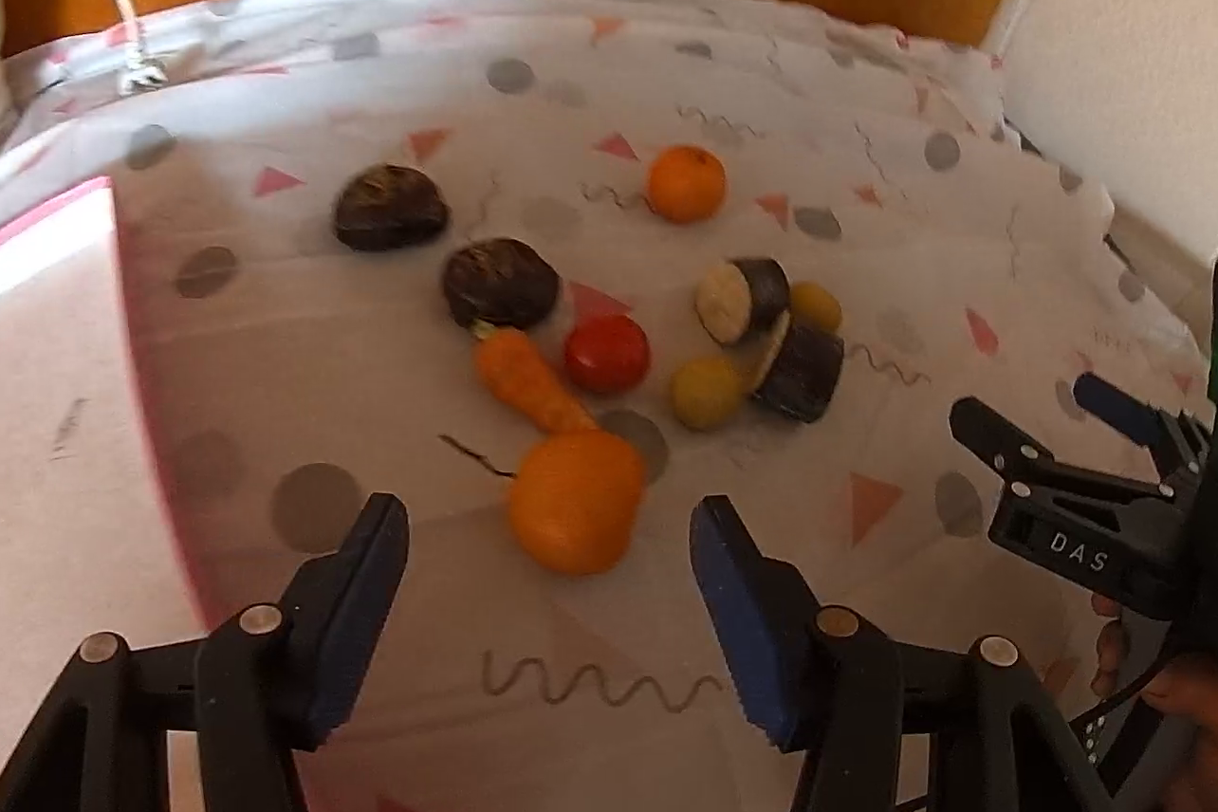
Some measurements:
**Question:** Is the tomato at (x=606, y=352) wider than 4.8 centimetres across?
**Answer:** no

**Question:** What is the camera-frame offset (left/right, up/down, forward/back) of the tomato at (x=606, y=352) relative to the carrot at (x=530, y=380)? Give it in cm. Positive means right and up and forward.
**Answer:** [2.5, 0.9, 0.6]

